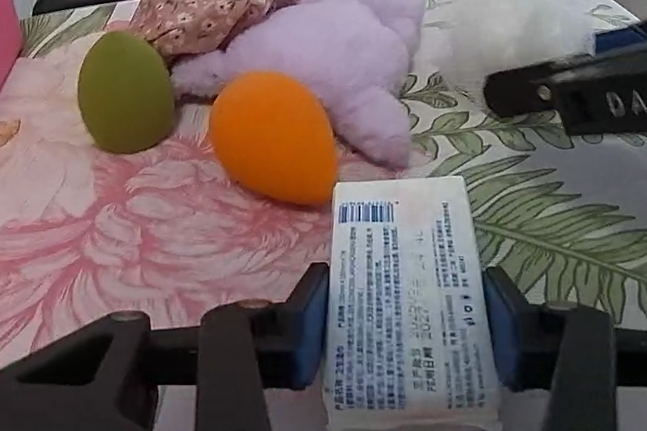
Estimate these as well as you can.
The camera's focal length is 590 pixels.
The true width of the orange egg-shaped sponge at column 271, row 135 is 0.044m.
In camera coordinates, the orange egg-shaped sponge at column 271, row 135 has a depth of 0.187m.
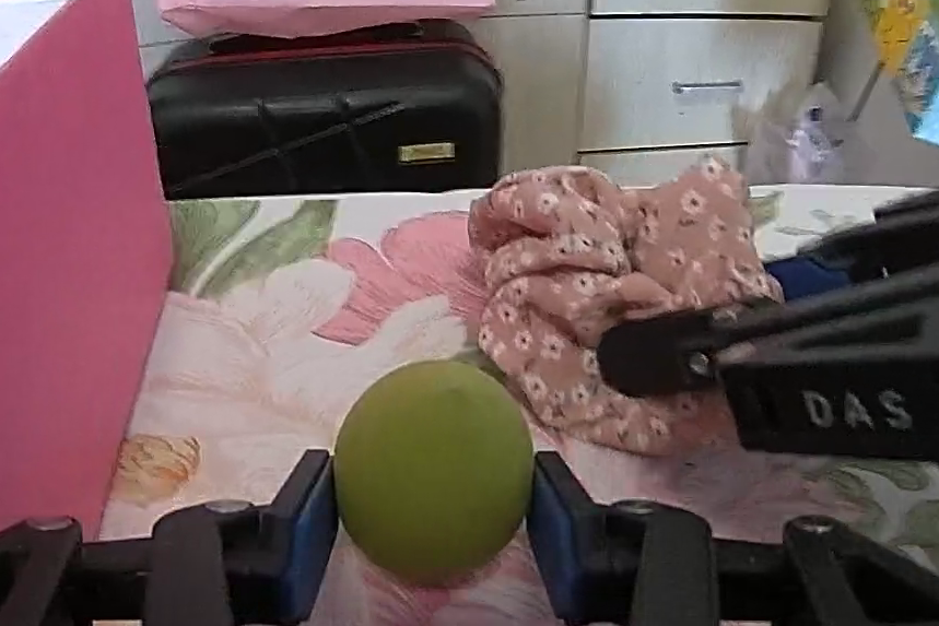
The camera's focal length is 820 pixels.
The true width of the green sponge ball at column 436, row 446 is 0.034m.
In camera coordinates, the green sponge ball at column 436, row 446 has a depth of 0.133m.
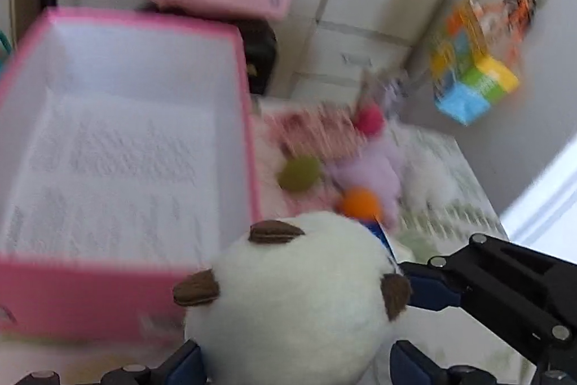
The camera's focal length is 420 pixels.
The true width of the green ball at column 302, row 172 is 0.043m.
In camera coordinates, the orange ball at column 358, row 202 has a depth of 0.410m.
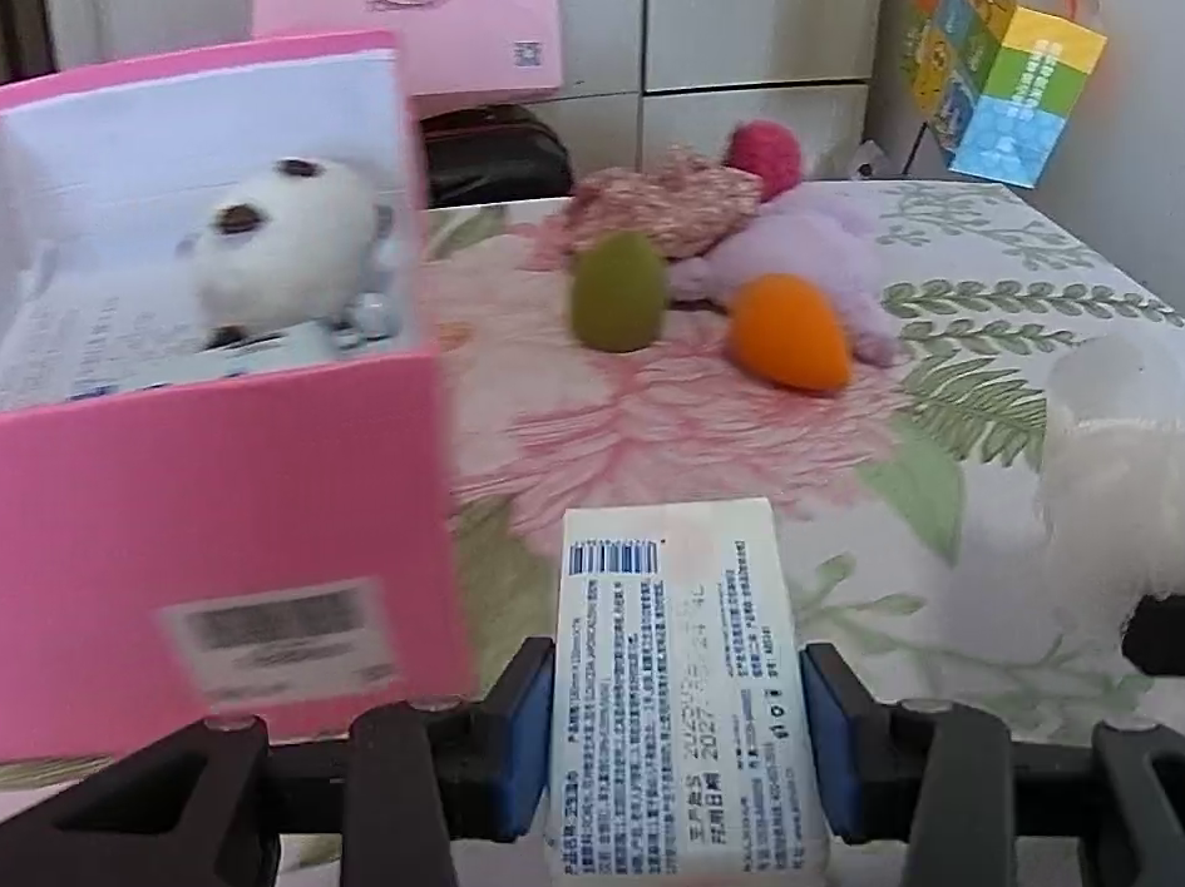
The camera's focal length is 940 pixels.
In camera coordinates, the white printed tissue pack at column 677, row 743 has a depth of 0.127m.
